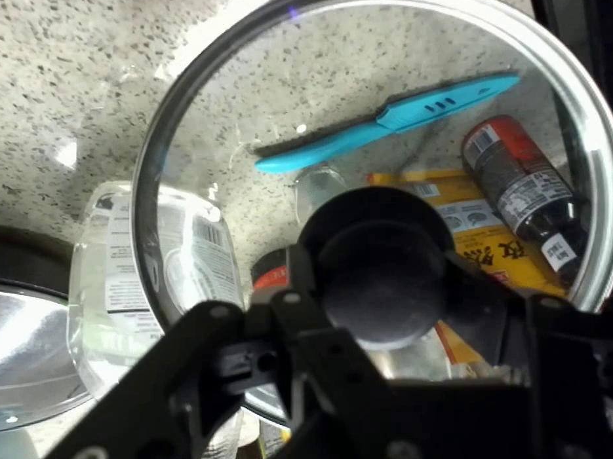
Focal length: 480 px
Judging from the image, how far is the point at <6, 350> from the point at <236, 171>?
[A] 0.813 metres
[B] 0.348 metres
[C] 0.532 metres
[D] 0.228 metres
D
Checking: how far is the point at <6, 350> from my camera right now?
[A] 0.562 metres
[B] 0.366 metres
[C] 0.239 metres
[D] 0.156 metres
B
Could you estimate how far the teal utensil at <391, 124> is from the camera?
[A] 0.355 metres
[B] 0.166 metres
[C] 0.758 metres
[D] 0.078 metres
A
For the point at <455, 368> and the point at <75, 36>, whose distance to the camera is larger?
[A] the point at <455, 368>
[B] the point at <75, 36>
A
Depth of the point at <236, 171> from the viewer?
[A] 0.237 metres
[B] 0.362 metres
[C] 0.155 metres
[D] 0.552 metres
B
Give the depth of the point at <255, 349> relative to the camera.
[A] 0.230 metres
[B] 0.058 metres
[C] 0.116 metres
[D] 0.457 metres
C
